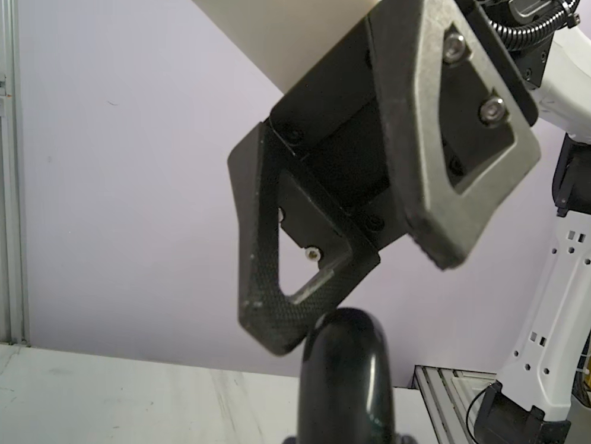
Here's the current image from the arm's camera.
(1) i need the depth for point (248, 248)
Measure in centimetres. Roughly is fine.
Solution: 11 centimetres.
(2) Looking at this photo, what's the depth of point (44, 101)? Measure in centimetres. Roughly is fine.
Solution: 71 centimetres.
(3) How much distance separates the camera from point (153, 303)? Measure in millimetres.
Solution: 761 millimetres.
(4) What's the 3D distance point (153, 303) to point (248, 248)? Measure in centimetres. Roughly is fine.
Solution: 70 centimetres.
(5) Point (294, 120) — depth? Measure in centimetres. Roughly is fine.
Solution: 15 centimetres.
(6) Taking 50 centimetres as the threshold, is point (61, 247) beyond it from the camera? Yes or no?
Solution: Yes.
